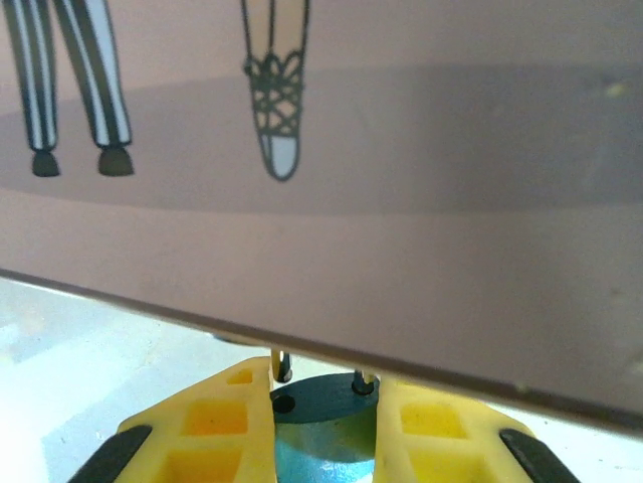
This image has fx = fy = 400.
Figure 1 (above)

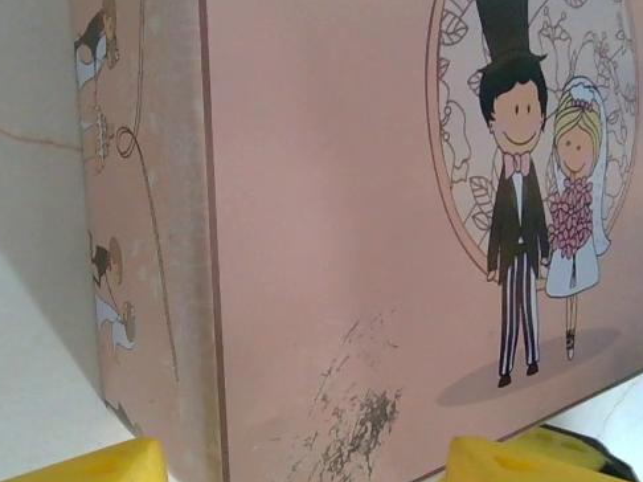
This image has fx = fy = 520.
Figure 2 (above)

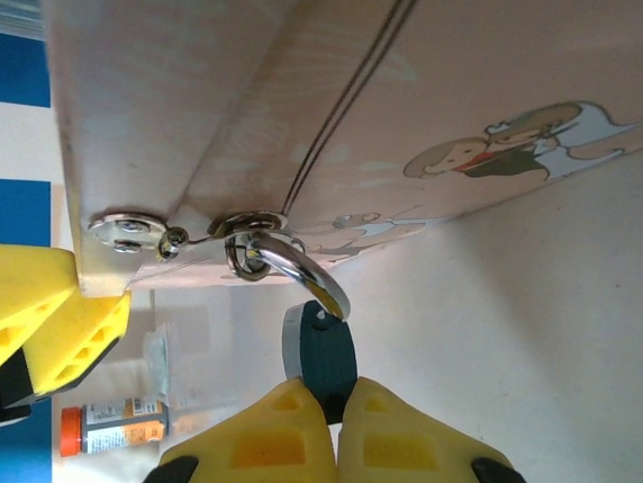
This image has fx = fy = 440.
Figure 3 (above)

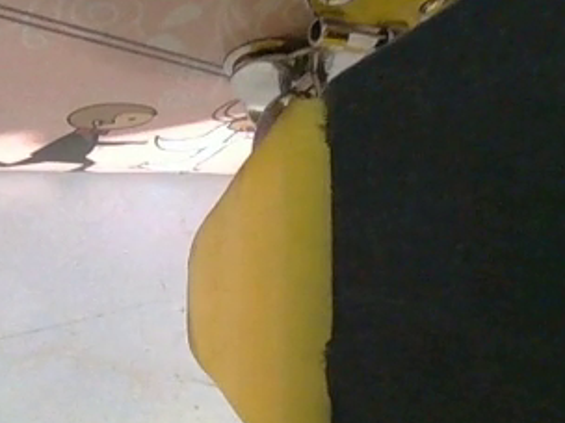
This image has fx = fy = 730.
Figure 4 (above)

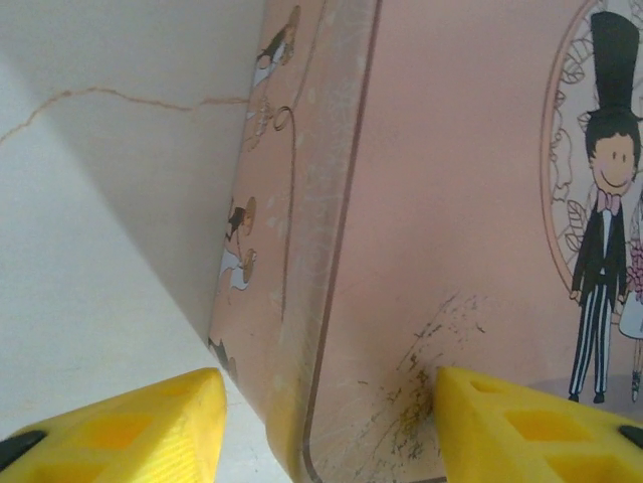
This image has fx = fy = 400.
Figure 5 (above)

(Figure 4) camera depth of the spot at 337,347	6.4 cm
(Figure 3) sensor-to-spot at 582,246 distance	8.3 cm
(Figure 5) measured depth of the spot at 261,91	13.4 cm
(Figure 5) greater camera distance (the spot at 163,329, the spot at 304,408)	the spot at 163,329
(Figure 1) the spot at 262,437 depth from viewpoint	6.3 cm
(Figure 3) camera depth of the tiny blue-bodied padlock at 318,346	9.4 cm
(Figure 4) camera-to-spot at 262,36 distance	8.7 cm
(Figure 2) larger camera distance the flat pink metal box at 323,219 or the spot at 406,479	the spot at 406,479
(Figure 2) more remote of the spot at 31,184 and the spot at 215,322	the spot at 31,184
